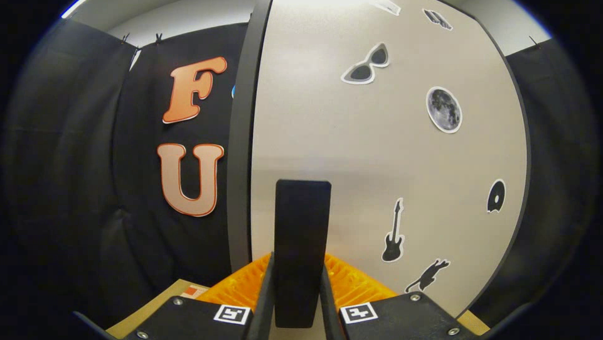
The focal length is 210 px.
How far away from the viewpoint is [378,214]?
0.142 meters

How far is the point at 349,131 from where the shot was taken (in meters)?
0.140

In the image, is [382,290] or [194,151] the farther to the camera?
[194,151]

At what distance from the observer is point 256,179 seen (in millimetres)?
142

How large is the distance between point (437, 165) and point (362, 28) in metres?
0.150

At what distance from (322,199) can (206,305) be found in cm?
8.4

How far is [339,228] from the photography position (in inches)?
5.61

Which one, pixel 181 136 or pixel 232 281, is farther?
pixel 181 136

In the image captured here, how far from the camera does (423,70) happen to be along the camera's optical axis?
134 millimetres

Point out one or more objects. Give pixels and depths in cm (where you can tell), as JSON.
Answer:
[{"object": "guitar", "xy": [393, 234], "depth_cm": 14.2}, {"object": "moon", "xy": [443, 110], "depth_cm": 13.8}, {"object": "black cloth booth wall", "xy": [74, 153]}, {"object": "shoe cabinet door", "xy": [389, 172], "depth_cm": 14.1}, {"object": "upright black bar handle", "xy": [302, 216], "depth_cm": 10.9}]

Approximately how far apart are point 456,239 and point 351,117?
162mm

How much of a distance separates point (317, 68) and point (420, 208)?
0.482ft

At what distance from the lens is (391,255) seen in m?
0.143

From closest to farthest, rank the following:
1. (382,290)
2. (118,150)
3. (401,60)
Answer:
1. (382,290)
2. (401,60)
3. (118,150)

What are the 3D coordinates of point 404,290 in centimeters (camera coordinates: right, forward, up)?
(9.9, 14.4, -13.1)

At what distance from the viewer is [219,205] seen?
2.084ft

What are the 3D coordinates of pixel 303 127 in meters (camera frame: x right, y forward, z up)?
(0.001, 0.140, 0.034)

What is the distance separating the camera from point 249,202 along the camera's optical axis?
0.143 m
